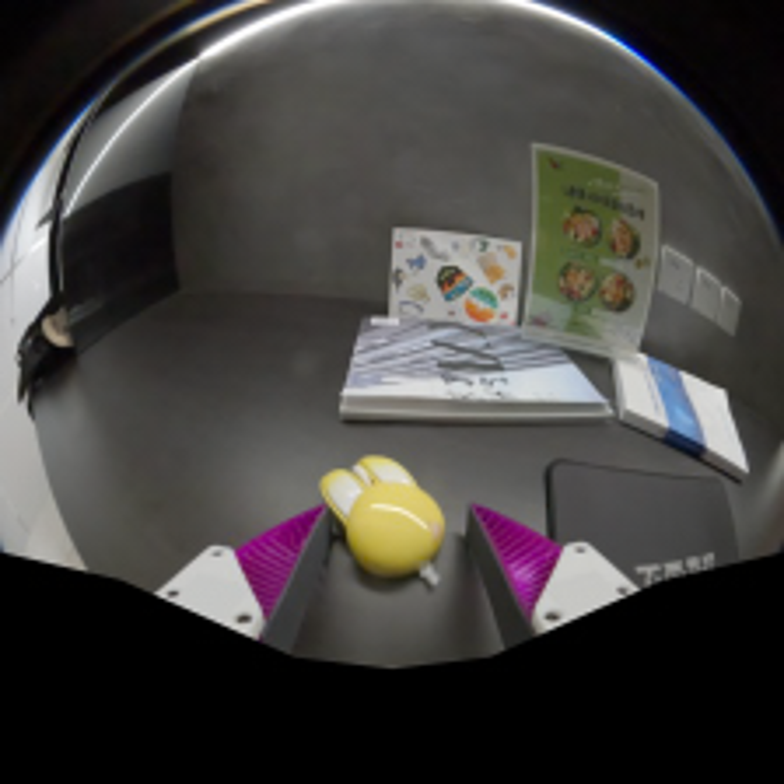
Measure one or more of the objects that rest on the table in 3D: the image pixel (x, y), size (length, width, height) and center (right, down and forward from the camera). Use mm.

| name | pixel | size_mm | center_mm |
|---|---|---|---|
| yellow bunny toy | [393, 526] | [83, 52, 50] | [-4, 82, 174] |

